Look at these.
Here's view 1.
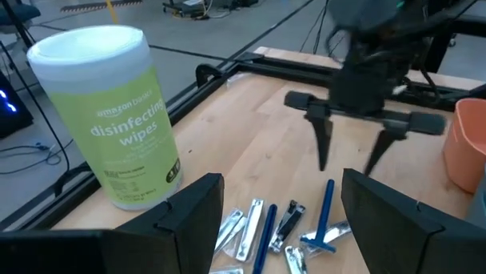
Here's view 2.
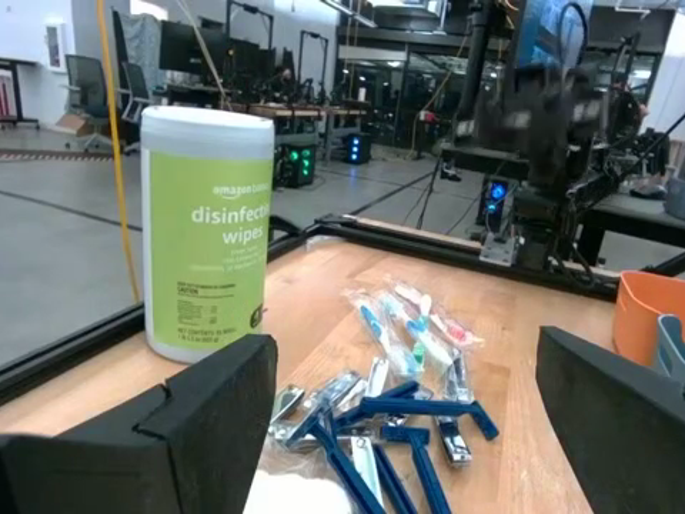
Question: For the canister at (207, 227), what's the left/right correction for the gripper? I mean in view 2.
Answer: 5.3 in left to line up with the canister at (207, 227).

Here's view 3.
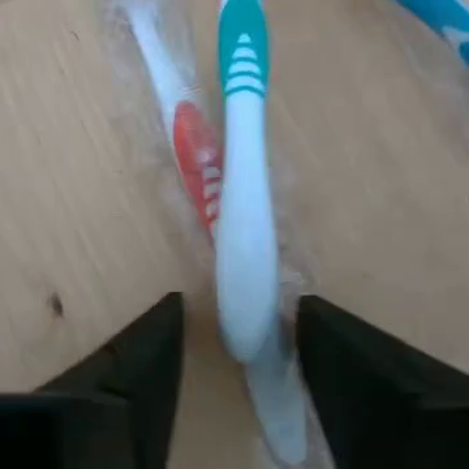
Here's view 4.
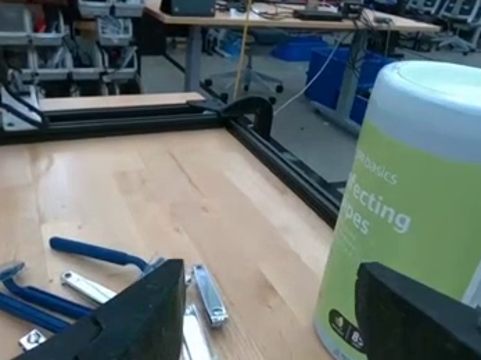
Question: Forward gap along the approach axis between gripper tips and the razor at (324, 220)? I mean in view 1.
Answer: It's 6.7 in.

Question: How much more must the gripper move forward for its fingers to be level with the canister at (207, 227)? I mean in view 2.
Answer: I'd say 10.0 in.

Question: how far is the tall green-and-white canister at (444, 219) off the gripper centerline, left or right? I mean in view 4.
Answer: Just about 4.4 in right.

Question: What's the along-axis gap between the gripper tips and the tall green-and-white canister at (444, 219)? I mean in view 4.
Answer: It's 5.3 in.

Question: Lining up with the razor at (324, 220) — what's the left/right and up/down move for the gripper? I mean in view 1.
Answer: Adjust 2.9 in right and 6.2 in down.

